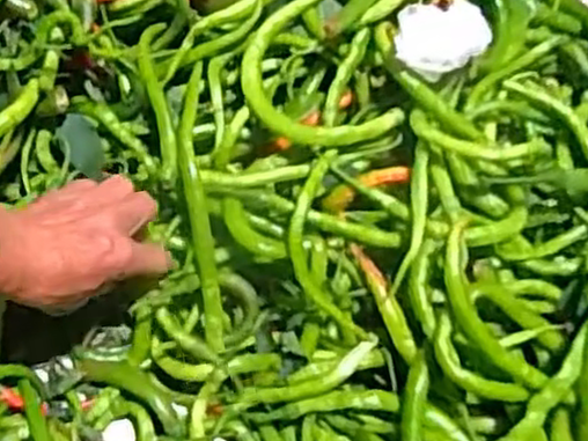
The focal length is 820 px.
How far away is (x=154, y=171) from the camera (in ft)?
1.962

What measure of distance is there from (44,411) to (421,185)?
32.0 centimetres

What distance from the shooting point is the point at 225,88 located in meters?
0.668

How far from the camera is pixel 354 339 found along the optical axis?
23.74 inches

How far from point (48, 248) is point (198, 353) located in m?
0.150

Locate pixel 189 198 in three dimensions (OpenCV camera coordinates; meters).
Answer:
(-0.079, -0.017, 0.610)

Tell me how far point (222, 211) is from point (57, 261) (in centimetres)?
14.5

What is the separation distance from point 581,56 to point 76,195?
0.404 metres

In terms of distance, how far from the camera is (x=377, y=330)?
0.612 m

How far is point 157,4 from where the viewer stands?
66.3 centimetres

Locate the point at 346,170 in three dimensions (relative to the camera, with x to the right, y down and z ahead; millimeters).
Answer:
(36, -36, 618)

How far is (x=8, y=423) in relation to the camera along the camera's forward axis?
58.4 cm

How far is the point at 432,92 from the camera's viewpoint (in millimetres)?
603

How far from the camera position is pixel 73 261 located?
504 mm

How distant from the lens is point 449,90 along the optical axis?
620 mm

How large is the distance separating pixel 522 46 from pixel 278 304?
0.910 ft

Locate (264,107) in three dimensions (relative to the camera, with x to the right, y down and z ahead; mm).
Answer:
(-24, -87, 632)

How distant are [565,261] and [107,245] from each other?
0.313 metres

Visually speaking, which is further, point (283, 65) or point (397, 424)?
point (283, 65)
